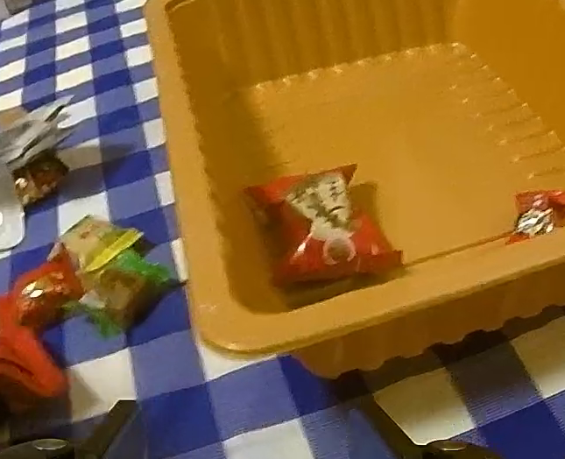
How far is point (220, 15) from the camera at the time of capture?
1.231 ft

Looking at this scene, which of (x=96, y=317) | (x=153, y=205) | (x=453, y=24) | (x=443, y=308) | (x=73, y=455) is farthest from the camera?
(x=453, y=24)

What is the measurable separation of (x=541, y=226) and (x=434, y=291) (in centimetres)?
10.0

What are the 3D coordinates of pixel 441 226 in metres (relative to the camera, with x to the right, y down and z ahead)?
(0.071, -0.002, 0.286)

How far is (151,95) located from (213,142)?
0.522ft

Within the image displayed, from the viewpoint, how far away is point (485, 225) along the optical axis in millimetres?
283

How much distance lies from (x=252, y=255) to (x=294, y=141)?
124mm

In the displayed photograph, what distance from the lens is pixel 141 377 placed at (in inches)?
9.82

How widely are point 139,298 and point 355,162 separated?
0.130 metres

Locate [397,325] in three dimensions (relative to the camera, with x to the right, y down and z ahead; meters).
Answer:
(0.037, 0.030, 0.205)

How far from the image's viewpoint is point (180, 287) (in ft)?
0.930

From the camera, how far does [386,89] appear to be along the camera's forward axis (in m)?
0.375

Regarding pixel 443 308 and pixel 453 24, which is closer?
pixel 443 308

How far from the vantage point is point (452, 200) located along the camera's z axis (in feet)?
0.980

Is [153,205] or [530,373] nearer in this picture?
[530,373]

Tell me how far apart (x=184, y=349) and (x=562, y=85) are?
229 millimetres

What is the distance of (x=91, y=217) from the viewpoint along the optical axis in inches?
12.37

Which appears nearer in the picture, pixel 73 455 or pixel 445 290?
pixel 73 455

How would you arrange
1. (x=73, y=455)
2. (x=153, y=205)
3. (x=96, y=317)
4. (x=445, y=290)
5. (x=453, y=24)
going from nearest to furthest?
1. (x=73, y=455)
2. (x=445, y=290)
3. (x=96, y=317)
4. (x=153, y=205)
5. (x=453, y=24)

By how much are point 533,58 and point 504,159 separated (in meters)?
0.068

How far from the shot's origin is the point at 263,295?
0.723 ft

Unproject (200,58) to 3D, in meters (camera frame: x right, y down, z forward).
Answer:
(-0.048, -0.102, 0.377)

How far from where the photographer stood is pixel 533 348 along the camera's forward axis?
23.1 cm
